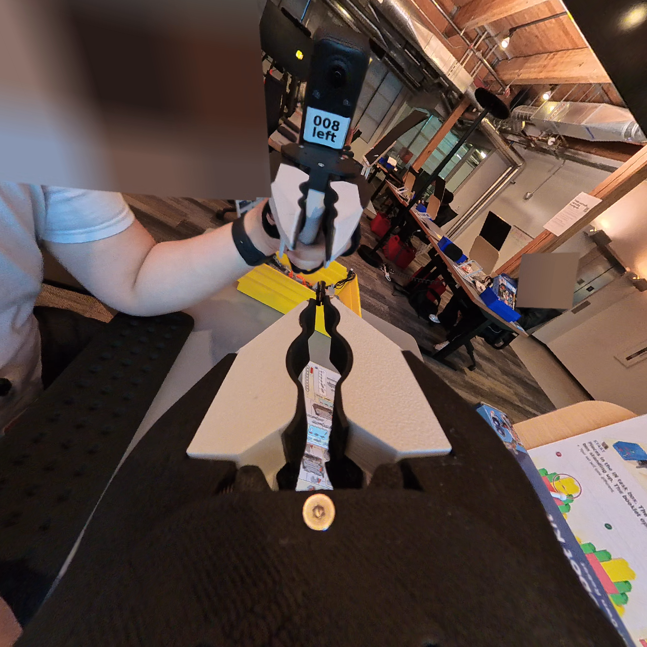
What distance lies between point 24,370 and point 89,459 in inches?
6.22

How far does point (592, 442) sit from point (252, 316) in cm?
60.0

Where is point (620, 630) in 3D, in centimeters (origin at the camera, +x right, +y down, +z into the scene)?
(26.8, 27.8, 24.6)

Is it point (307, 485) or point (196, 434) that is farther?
point (307, 485)

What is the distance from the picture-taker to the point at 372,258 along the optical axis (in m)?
3.44

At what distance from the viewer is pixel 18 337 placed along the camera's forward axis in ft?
1.02

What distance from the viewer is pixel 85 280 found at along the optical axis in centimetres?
35.7

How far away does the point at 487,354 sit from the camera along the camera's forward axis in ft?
12.43

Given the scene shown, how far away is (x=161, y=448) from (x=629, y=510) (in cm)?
53.8

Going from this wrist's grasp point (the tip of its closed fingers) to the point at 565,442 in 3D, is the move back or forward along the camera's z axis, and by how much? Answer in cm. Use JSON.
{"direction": "forward", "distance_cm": 25.0}

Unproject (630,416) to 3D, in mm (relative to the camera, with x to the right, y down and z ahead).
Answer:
(432, 131, 381)

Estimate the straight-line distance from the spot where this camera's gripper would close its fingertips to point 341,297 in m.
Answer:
0.64

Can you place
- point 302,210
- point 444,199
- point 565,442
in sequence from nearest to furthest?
point 302,210, point 565,442, point 444,199

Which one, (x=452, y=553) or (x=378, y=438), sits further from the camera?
(x=378, y=438)

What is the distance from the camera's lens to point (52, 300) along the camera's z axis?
1087 mm

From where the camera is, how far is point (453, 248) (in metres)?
2.73

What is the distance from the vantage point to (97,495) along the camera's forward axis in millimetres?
267

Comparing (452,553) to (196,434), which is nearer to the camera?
(452,553)

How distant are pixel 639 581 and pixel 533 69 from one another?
6835 millimetres

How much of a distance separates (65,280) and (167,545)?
0.63 m

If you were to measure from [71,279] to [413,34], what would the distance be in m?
7.06

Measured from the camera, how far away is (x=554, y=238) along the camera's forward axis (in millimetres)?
2946

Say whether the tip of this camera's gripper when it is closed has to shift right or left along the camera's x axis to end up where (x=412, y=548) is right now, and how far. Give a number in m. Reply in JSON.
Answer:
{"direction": "right", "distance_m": 0.017}

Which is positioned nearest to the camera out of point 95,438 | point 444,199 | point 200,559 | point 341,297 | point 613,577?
point 200,559

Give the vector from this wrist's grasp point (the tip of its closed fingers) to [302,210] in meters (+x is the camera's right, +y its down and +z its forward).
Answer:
(-0.012, -0.062, 0.026)

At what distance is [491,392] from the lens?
9.835ft

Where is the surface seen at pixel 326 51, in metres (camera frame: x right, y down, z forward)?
(0.002, -0.202, 0.201)
